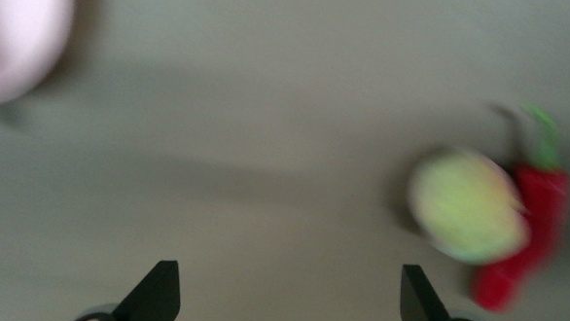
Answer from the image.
Is the red chili pepper on the left or right of the gripper as seen in the photo?
right
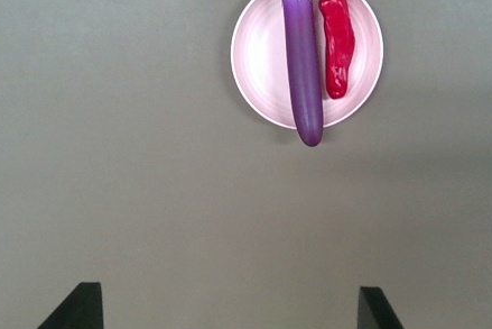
Is the purple eggplant on the left or right of the gripper as seen in the photo?
right
